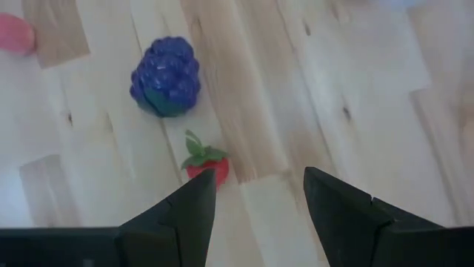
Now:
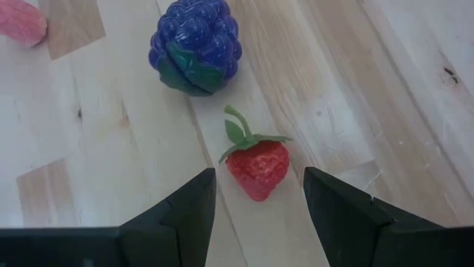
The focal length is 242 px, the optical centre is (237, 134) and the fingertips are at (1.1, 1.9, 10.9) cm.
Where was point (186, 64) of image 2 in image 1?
[157, 102]
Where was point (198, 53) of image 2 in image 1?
[167, 94]
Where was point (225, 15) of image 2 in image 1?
[189, 61]
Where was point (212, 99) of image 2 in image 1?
[178, 116]
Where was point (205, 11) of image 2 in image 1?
[173, 64]
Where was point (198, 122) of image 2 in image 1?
[167, 135]
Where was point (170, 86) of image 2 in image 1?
[146, 111]
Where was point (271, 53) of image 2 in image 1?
[225, 84]
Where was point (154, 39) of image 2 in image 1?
[134, 77]
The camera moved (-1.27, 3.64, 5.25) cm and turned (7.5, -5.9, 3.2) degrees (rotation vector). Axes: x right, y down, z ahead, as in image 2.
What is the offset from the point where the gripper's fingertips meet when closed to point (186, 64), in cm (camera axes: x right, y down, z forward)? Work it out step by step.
Match in image 1: (157, 102)
Lens distortion: small
With the camera's turn undone = (157, 102) rotated by (-7.5, 5.9, -3.2) degrees = (184, 138)
Shift in y = 138 - 64 = 74 px
Pixels from centre = 138 - 134 = 4 px
Depth = (focal length * move down - pixels from centre * move ahead) / shift = (242 * 3.64 - 4 * 5.25) / 74 = (880.88 - 21) / 74 = 859.88 / 74 = 11.6 cm
Right of the camera = (x - centre x) * depth / focal length = (186 - 237) * 11.6 / 242 = -2.4 cm
Down from the camera = (y - centre y) * depth / focal length = (64 - 134) * 11.6 / 242 = -3.4 cm
Offset = (right, down, depth) - fingertips = (-2.4, -3.4, 11.6) - (1.1, 1.9, 10.9) = (-3.5, -5.3, 0.7) cm
If I closed now, would that point be between the fingertips? no
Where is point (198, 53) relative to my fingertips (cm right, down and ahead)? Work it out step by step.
Match in image 1: (167, 94)
Lens distortion: small
With the camera's turn undone = (167, 94) rotated by (-7.5, 5.9, -3.2) degrees = (193, 130)
Shift in y = 130 - 53 = 77 px
Pixels from centre = 130 - 134 = -4 px
Depth = (focal length * move down - pixels from centre * move ahead) / shift = (242 * 3.64 - (-4) * 5.25) / 77 = (880.88 - (-21)) / 77 = 901.88 / 77 = 11.7 cm
Right of the camera = (x - centre x) * depth / focal length = (198 - 237) * 11.7 / 242 = -1.9 cm
Down from the camera = (y - centre y) * depth / focal length = (53 - 134) * 11.7 / 242 = -3.9 cm
Offset = (right, down, depth) - fingertips = (-1.9, -3.9, 11.7) - (1.1, 1.9, 10.9) = (-3.0, -5.8, 0.8) cm
If I closed now, would that point be between the fingertips? no
